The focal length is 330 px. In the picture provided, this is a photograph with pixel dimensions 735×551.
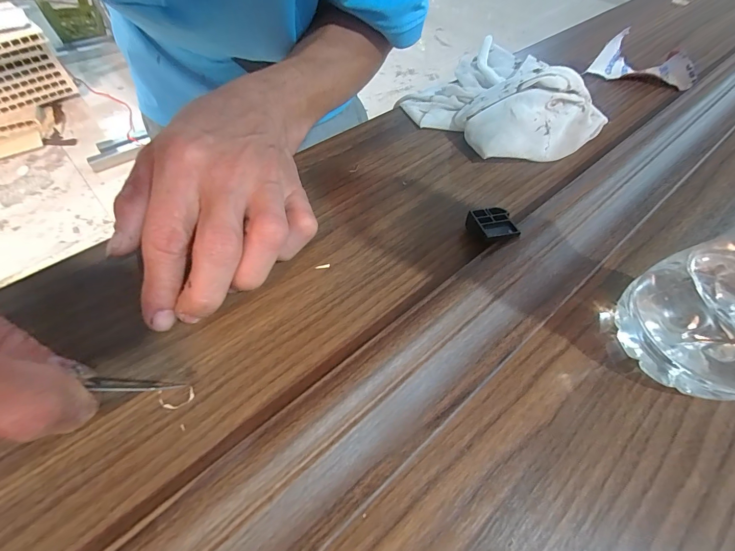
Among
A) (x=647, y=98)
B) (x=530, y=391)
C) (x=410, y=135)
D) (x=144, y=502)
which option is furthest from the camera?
(x=647, y=98)

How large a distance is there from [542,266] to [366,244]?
98 mm

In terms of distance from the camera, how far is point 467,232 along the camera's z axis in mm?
201

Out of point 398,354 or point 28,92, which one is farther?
point 28,92

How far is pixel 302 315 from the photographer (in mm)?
168

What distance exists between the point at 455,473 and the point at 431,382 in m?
0.04

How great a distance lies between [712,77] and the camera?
0.29m

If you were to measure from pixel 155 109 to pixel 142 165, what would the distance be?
40.2 cm

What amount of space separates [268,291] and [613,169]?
23.8 centimetres

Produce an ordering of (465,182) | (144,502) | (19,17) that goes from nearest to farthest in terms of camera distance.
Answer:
1. (144,502)
2. (465,182)
3. (19,17)

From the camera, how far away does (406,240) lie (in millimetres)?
198

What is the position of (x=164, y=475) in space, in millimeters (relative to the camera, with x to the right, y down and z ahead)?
(-80, 79, 128)

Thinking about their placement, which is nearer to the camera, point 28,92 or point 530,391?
point 530,391

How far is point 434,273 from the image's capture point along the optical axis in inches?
7.26

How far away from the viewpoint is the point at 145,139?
5.385 feet

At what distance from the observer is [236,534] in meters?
0.11

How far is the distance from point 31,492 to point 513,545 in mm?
181

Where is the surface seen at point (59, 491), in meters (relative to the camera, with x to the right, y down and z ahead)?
(-0.118, 0.082, 0.125)

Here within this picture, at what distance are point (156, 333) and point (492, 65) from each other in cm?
34.6

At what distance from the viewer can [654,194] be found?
0.716 ft

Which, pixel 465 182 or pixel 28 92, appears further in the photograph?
pixel 28 92

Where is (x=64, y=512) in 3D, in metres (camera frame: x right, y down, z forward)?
(-0.112, 0.088, 0.121)

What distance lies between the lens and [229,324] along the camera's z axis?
0.17 metres
